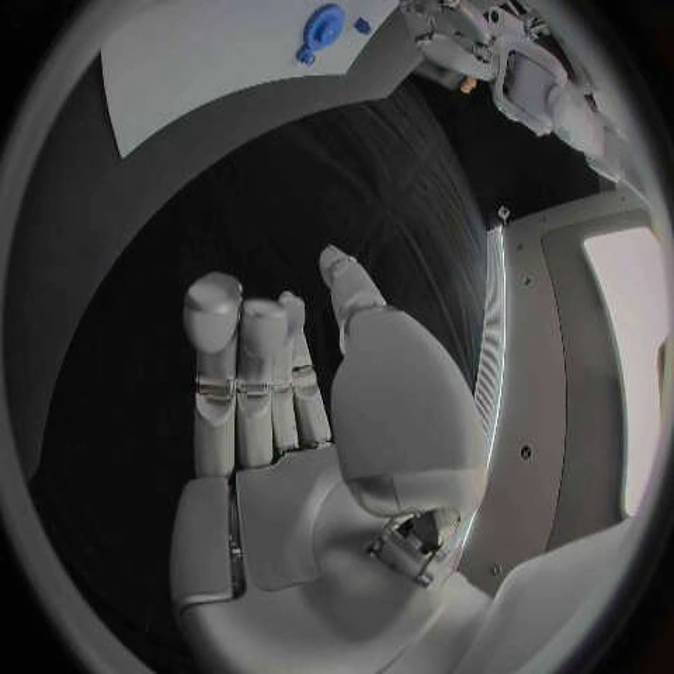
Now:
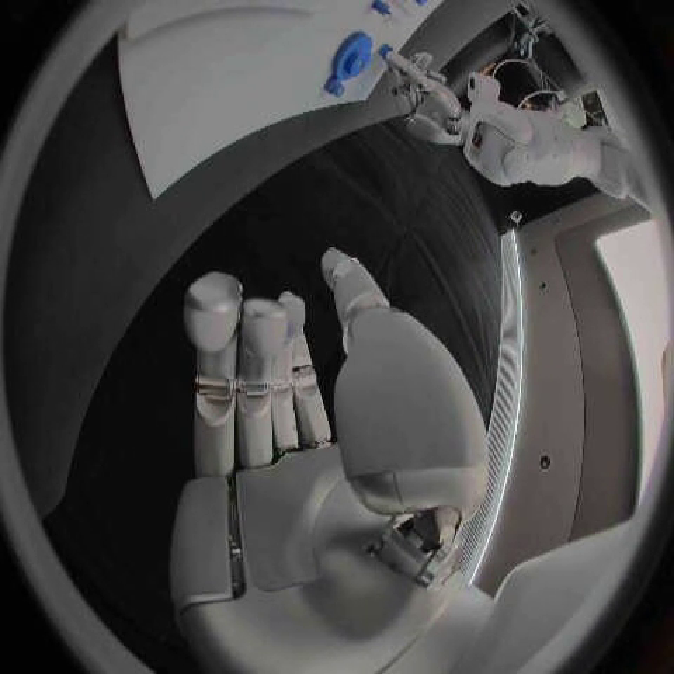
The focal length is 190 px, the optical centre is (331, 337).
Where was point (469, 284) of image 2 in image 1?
[453, 274]
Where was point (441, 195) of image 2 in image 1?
[428, 184]
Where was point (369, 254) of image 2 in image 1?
[351, 236]
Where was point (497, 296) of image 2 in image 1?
[482, 289]
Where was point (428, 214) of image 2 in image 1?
[414, 201]
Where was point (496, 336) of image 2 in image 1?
[479, 327]
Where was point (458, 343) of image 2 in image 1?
[440, 331]
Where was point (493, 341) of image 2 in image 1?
[476, 332]
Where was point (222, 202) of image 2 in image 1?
[193, 168]
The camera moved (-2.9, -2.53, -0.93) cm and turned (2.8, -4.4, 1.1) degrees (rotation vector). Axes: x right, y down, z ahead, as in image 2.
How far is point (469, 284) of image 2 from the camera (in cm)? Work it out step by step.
In image 1: (453, 274)
Lens distortion: too large to triangulate
Estimated depth ≈ 122.7 cm
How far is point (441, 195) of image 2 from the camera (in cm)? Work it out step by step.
In image 1: (428, 184)
Lens distortion: too large to triangulate
Estimated depth ≈ 115.2 cm
